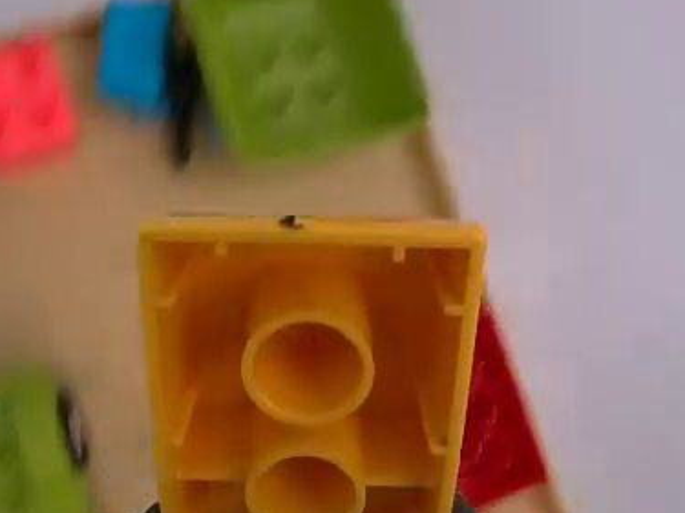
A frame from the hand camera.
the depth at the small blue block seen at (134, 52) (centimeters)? 22.1
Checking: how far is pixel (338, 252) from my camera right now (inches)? 3.1
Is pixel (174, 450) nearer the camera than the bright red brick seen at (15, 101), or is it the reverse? pixel (174, 450)
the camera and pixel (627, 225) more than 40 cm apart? no
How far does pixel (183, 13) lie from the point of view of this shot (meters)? 0.227
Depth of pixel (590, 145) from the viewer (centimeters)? 29.4
